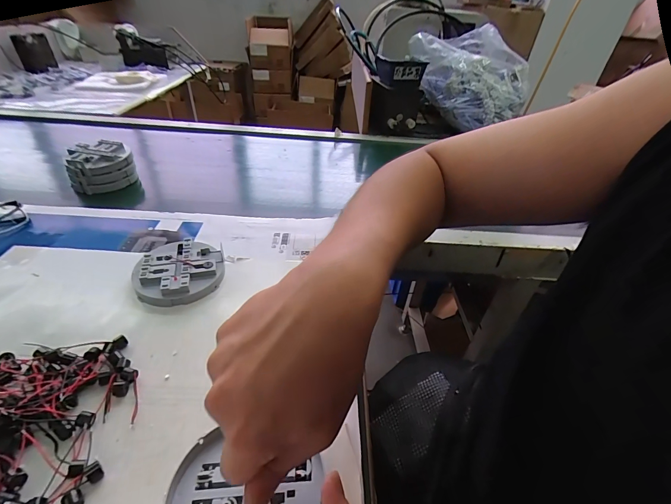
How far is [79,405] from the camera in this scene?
0.28 meters

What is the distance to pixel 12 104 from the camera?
2.949ft

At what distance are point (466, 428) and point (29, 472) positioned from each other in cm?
39.5

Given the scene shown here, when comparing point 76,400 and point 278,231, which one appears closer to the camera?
point 76,400

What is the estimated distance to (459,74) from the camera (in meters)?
0.89

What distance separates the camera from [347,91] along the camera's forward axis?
2.38 m

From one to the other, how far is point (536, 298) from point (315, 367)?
527 millimetres

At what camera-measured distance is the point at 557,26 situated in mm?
2019

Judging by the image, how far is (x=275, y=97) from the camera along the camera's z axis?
2.33 meters

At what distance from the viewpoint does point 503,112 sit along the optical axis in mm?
873

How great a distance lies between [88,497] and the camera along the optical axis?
236mm

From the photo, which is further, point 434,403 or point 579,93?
point 579,93

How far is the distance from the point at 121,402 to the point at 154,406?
0.03 meters

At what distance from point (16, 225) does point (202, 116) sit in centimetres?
180.2

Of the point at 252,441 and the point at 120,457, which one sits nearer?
the point at 252,441

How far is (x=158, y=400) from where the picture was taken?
29.4 cm

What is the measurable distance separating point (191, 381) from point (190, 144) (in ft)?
2.12

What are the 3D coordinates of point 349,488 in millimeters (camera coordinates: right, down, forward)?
(11, 178, 249)

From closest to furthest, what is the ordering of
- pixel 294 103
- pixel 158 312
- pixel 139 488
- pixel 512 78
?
pixel 139 488
pixel 158 312
pixel 512 78
pixel 294 103

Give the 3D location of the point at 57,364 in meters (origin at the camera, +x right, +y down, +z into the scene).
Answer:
(-0.253, 0.102, 0.301)

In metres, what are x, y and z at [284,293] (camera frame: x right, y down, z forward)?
(-0.029, 0.024, 0.190)

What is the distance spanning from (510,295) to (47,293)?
0.69 m

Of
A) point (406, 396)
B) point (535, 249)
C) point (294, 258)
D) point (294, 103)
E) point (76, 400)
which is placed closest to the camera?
point (76, 400)
